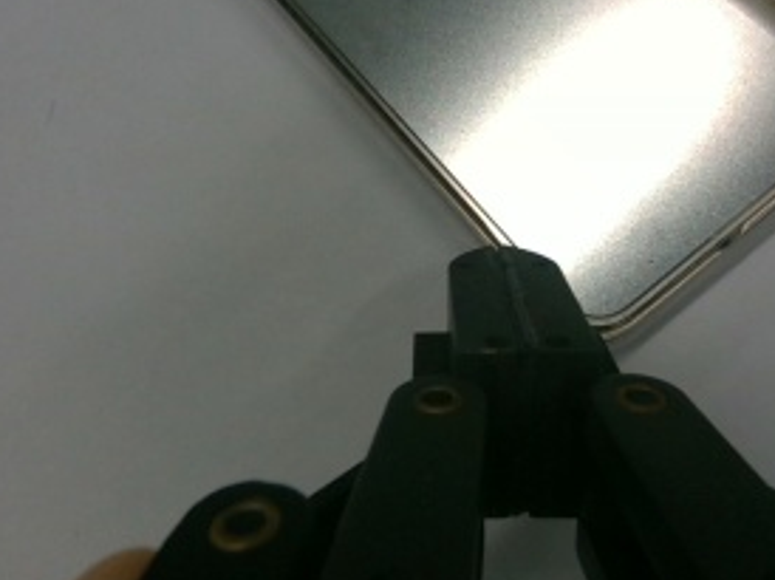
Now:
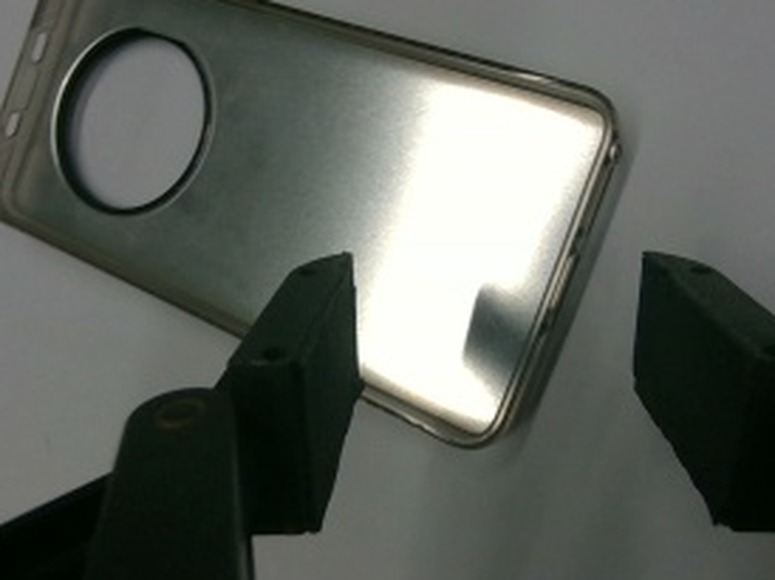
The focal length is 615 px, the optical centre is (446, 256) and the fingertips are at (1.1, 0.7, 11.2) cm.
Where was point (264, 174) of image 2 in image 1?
out of view
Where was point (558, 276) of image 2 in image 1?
[767, 199]
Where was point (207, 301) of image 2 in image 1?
[338, 47]
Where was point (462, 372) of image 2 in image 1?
[598, 249]
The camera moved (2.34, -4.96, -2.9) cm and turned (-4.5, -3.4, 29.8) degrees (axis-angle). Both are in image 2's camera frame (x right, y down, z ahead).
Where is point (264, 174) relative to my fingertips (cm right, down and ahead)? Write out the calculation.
Match in image 1: out of view, so can't triangulate
Estimated depth ≈ 15.8 cm
Right of the camera = (x - centre x) * depth / focal length = (264 - 446) * 15.8 / 615 = -4.7 cm
Down from the camera = (y - centre y) * depth / focal length = (174 - 256) * 15.8 / 615 = -2.1 cm
From the fingertips = (right, down, depth) - fingertips = (-4.7, -2.1, 15.8) - (1.1, 0.7, 11.2) = (-5.8, -2.8, 4.6) cm
If I closed now, would that point be between the fingertips? no
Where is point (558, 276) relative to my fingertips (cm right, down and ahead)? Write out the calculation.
Match in image 1: (767, 199)
Lens distortion: small
Corrected for the turn = (767, 199) rotated by (4.5, 3.4, -29.8) degrees = (733, -21)
Parallax in y = -21 - 276 = -297 px
Pixels from centre = -21 - 256 = -277 px
Depth = (focal length * move down - pixels from centre * move ahead) / parallax = (615 * (-4.96) - (-277) * (-2.9)) / (-297) = (-3050.4 - 803.3) / (-297) = -3853.7 / (-297) = 13.0 cm
Right of the camera = (x - centre x) * depth / focal length = (558 - 446) * 13.0 / 615 = 2.4 cm
Down from the camera = (y - centre y) * depth / focal length = (276 - 256) * 13.0 / 615 = 0.4 cm
From the fingertips = (right, down, depth) - fingertips = (2.4, 0.4, 13.0) - (1.1, 0.7, 11.2) = (1.3, -0.3, 1.8) cm
If I closed now, would that point be between the fingertips? no
